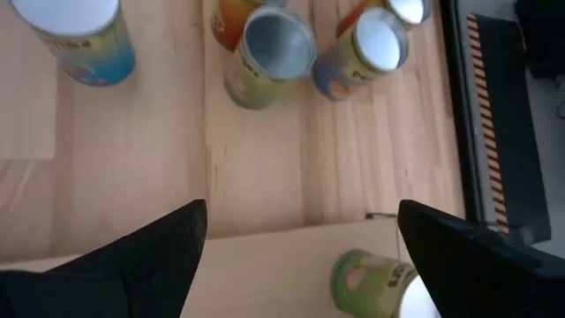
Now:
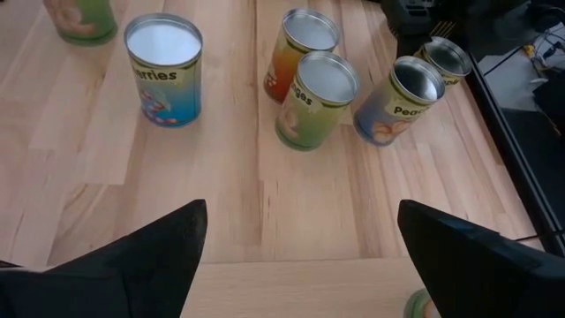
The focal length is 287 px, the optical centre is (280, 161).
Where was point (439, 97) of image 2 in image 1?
[400, 64]
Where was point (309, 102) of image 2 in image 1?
[256, 75]
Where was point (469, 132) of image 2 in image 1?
[429, 82]
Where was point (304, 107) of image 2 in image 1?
[251, 77]
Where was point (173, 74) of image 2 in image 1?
[86, 42]
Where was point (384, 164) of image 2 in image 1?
[337, 122]
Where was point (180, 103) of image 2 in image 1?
[105, 66]
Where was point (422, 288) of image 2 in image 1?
[350, 250]
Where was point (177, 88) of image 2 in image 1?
[97, 54]
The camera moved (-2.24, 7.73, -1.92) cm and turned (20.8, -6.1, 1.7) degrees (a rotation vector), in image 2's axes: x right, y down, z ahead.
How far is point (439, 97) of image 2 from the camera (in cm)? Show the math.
In image 1: (400, 64)
Lens distortion: small
With the camera's turn undone = (400, 64) rotated by (-20.8, 6.1, -1.7) degrees = (428, 166)
Disparity in y = 166 - 97 = 69 px
Pixels from centre = 166 - 161 = 5 px
Depth = (focal length · move down - pixels from centre · move ahead) / disparity = (287 · 7.73 - 5 · (-1.92)) / 69 = (2218.51 - (-9.6)) / 69 = 2228.11 / 69 = 32.3 cm
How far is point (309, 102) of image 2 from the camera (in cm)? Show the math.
In image 1: (256, 75)
Lens distortion: small
With the camera's turn undone = (256, 75) rotated by (-20.8, 6.1, -1.7) degrees = (286, 182)
Disparity in y = 182 - 102 = 80 px
Pixels from centre = 182 - 161 = 21 px
Depth = (focal length · move down - pixels from centre · move ahead) / disparity = (287 · 7.73 - 21 · (-1.92)) / 80 = (2218.51 - (-40.32)) / 80 = 2258.83 / 80 = 28.2 cm
